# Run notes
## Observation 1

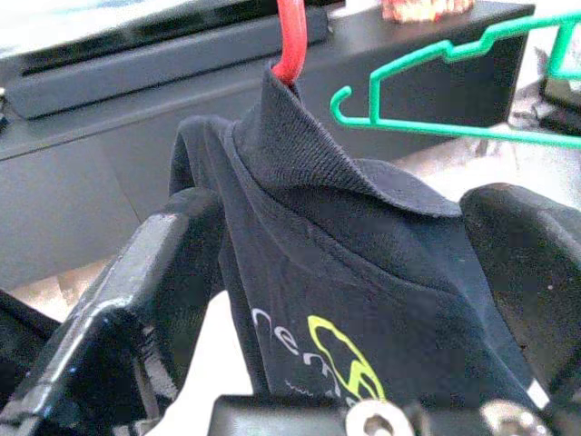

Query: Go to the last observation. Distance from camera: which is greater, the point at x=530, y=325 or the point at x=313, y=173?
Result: point at x=313, y=173
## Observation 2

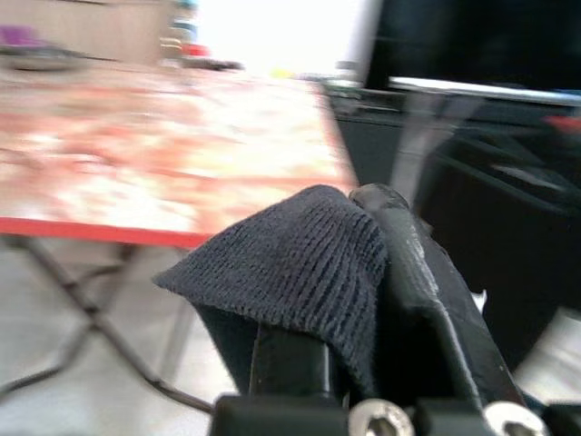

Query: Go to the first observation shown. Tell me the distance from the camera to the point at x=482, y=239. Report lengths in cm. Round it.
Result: 9
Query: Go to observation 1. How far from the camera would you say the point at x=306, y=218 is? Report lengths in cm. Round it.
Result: 13
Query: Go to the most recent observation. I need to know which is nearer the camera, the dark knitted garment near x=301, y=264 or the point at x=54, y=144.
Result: dark knitted garment near x=301, y=264
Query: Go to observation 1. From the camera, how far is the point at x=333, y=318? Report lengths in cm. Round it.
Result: 18
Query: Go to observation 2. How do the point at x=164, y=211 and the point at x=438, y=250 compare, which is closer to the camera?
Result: point at x=438, y=250
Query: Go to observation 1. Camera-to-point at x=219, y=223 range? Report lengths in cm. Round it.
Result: 10
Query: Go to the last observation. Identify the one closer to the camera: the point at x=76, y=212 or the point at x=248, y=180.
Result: point at x=76, y=212
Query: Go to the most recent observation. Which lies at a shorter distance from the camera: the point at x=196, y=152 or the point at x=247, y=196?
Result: point at x=247, y=196
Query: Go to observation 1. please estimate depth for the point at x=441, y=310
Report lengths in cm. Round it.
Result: 12
